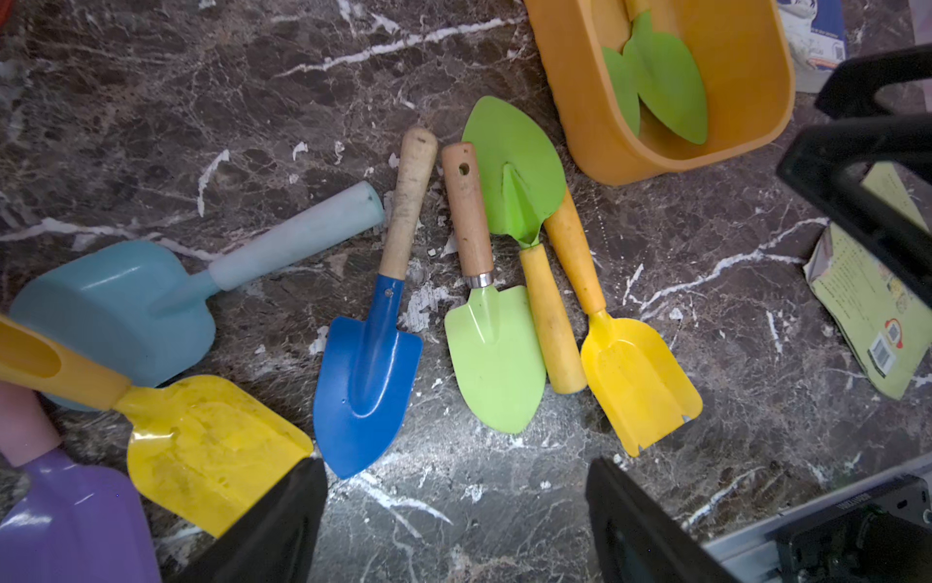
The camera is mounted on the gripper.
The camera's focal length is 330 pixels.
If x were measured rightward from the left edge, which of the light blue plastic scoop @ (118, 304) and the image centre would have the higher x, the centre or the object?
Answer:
The centre.
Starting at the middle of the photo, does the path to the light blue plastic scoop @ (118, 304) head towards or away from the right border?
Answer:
Away from.
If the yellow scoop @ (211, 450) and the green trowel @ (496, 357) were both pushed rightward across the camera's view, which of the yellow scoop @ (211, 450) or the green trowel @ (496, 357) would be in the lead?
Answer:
The green trowel.
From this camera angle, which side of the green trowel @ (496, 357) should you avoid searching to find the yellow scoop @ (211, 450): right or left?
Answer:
Right.
